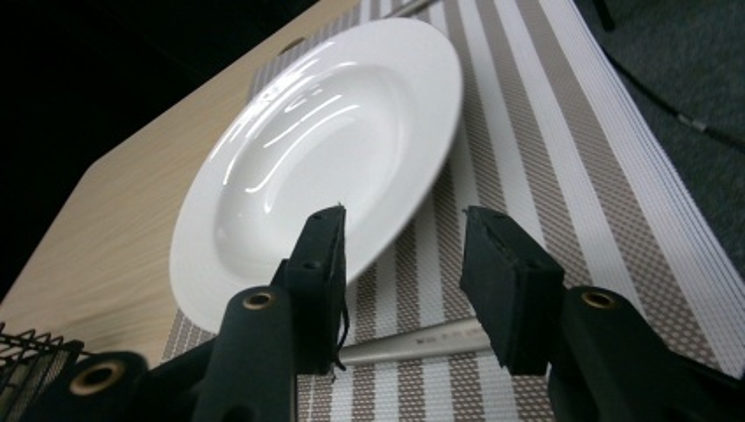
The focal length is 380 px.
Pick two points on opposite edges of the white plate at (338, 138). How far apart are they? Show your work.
Actual span ≈ 20.0 cm
Edge pixels: (187, 316), (444, 37)
Span in the image = √((444 - 187)² + (316 - 37)²) = 379 px
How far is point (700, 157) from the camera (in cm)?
76.8
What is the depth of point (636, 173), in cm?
14.4
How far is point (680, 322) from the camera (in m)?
0.114
